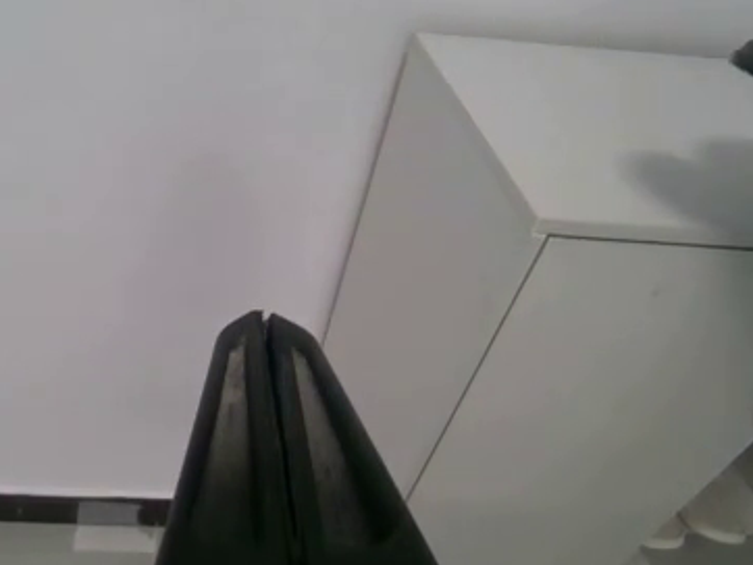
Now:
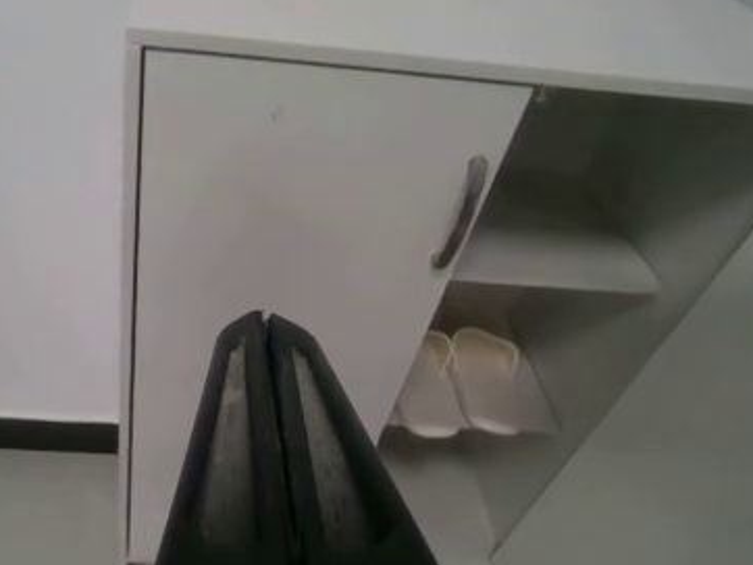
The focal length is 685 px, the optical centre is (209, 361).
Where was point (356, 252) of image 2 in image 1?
[682, 407]
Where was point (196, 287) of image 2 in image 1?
[504, 444]
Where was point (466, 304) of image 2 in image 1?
hidden
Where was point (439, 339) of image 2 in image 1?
hidden
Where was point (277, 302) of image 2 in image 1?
[580, 452]
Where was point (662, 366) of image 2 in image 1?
out of view
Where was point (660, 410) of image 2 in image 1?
out of view
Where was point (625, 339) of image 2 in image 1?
out of view
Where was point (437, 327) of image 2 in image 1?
hidden
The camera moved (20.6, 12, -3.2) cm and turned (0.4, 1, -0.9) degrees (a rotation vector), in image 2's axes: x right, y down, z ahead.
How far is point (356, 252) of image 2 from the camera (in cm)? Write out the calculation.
Match in image 1: (682, 407)
Lens distortion: small
Without the rotation = (682, 407) rotated by (-0.4, -1, 0.9) degrees = (664, 418)
Parallax in x = 664 − 356 = 308 px
Pixels from centre = 664 − 209 = 455 px
Depth = (focal length × move right − pixels from centre × move ahead) / parallax = (685 × 20.6 − 455 × (-3.2)) / 308 = (14111 − (-1456)) / 308 = 15567 / 308 = 50.5 cm
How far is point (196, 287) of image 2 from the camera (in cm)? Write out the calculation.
Match in image 1: (504, 444)
Lens distortion: small
Without the rotation = (504, 444) rotated by (-0.4, -1, 0.9) degrees = (489, 453)
Parallax in x = 489 − 196 = 293 px
Pixels from centre = 489 − 209 = 280 px
Depth = (focal length × move right − pixels from centre × move ahead) / parallax = (685 × 20.6 − 280 × (-3.2)) / 293 = (14111 − (-896)) / 293 = 15007 / 293 = 51.2 cm
